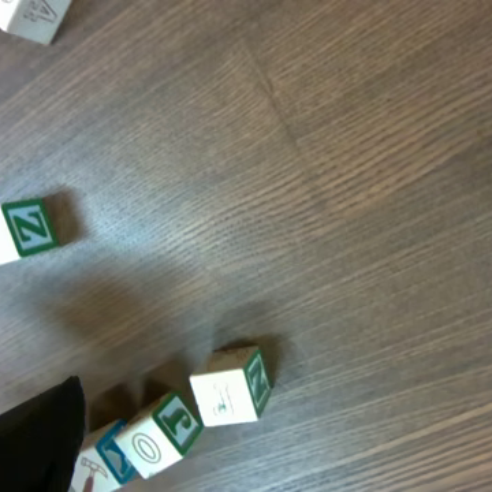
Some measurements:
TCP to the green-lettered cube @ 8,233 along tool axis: 13.6 cm
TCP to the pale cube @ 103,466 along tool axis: 9.8 cm
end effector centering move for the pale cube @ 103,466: Left 10.9 cm, down 14.2 cm
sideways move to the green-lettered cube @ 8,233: Left 15.0 cm
